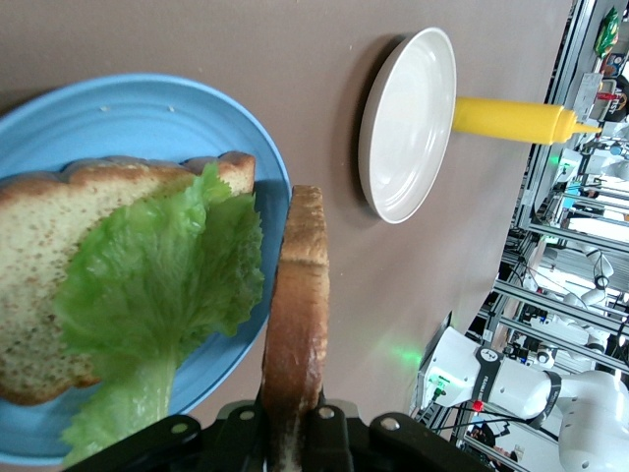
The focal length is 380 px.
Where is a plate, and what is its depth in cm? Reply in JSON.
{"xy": [409, 108], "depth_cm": 41.6}
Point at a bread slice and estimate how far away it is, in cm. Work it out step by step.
Location: (296, 346)
Edge pixels: (268, 325), (326, 332)
Span in pixels = sqrt((326 - 268)^2 + (332 - 325)^2) = 58 px
Physical span: about 1.7 cm
Depth = focal length * physical span / span in pixels = 380 * 1.7 / 58 = 11.1 cm
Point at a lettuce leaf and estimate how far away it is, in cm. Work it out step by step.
Location: (164, 275)
Edge pixels: (74, 258), (188, 355)
Span in pixels = sqrt((188 - 74)^2 + (355 - 258)^2) = 150 px
Physical span: about 7.4 cm
Depth = focal length * physical span / span in pixels = 380 * 7.4 / 150 = 18.7 cm
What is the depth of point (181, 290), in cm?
18.2
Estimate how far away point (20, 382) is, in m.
0.161
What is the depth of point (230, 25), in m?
0.217
